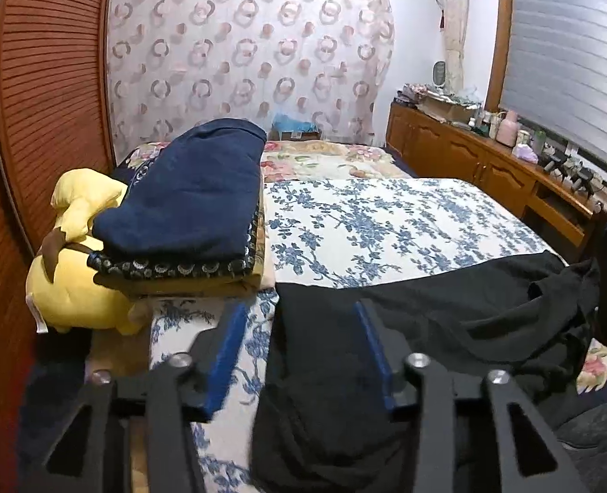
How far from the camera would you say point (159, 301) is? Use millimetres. 260 millimetres
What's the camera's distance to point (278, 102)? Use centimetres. 196.5 centimetres
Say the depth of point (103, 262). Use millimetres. 219 millimetres
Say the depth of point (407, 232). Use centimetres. 40.6 centimetres
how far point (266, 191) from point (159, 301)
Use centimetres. 26.9 centimetres
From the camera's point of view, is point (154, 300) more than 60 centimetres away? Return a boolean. False
